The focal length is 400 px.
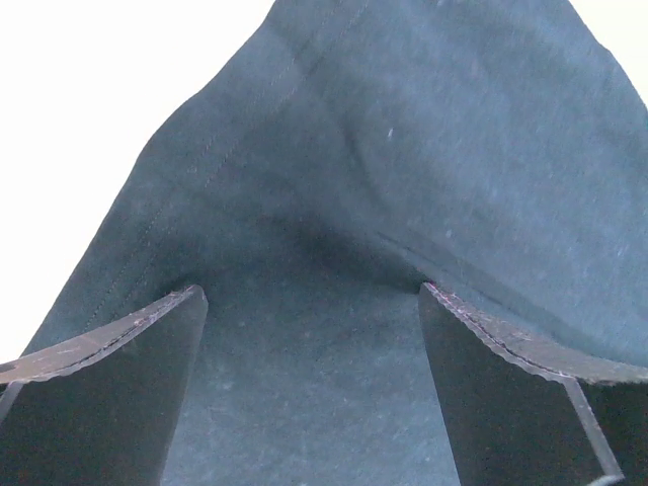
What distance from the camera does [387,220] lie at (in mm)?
153

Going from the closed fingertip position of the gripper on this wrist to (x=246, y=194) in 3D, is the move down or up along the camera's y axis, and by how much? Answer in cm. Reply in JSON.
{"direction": "up", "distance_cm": 3.5}

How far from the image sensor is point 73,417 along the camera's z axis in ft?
0.244

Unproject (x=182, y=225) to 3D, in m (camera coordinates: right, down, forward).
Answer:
(-0.051, -0.008, 0.139)

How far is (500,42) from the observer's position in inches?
5.68

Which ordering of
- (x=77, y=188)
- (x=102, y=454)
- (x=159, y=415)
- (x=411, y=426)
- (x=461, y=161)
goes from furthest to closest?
(x=411, y=426) → (x=461, y=161) → (x=77, y=188) → (x=159, y=415) → (x=102, y=454)

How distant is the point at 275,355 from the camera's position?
0.537 feet

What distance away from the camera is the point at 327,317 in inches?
6.38

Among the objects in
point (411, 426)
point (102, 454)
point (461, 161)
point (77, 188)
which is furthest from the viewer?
point (411, 426)

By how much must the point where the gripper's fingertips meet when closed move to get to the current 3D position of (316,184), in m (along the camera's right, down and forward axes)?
(0.002, -0.039, -0.008)

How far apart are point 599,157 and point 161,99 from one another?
17.6cm

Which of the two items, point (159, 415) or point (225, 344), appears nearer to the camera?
point (159, 415)

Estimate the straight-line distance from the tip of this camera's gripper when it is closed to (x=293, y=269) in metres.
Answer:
0.011

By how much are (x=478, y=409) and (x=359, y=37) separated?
12.1 cm

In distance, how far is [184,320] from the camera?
0.434 feet

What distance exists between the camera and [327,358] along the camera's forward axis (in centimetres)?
16.8

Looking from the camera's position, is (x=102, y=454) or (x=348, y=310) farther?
(x=348, y=310)

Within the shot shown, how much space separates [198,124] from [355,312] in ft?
0.304

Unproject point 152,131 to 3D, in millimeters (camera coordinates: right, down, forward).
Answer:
(-59, -40, 134)

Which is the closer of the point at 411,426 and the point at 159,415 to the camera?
the point at 159,415

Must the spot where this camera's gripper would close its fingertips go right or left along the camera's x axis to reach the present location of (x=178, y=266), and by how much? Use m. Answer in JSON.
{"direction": "left", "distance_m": 0.048}

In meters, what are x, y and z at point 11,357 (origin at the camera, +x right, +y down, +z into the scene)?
(-0.117, 0.041, 0.146)

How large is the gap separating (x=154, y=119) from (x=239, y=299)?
2.78 inches

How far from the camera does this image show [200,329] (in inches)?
5.79

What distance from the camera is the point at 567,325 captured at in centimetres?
18.9

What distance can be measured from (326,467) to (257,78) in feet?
0.555

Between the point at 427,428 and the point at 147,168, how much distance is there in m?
0.166
